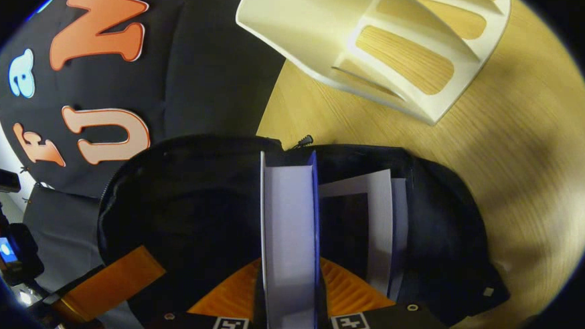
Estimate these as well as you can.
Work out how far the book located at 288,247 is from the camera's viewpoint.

From the viewpoint of this photo, the book located at 288,247 is 12.6 cm away.

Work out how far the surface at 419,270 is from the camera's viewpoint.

From the viewpoint of this photo, the surface at 419,270 is 14.2 cm away.

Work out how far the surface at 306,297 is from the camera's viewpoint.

From the viewpoint of this photo, the surface at 306,297 is 11.2 cm away.

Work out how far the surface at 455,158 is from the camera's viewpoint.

From the viewpoint of this photo, the surface at 455,158 is 15.0 cm away.

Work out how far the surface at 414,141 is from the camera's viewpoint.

From the viewpoint of this photo, the surface at 414,141 is 19.4 cm away.

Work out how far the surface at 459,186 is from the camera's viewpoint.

From the viewpoint of this photo, the surface at 459,186 is 14.0 cm away.

